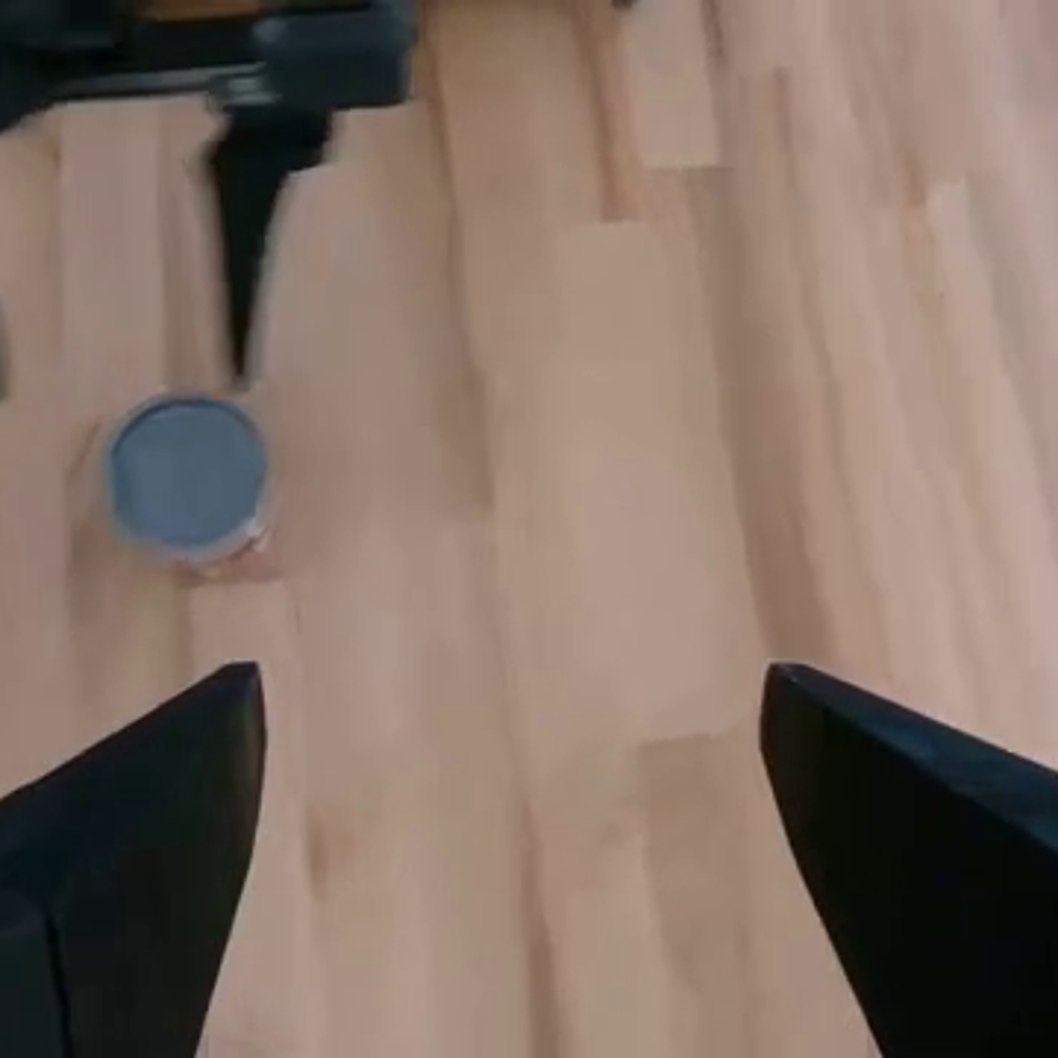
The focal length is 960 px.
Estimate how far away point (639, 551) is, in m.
0.42
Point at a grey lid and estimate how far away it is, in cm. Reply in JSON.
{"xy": [186, 459], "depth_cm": 36.6}
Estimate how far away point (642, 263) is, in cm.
45.5
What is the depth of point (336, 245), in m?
0.45
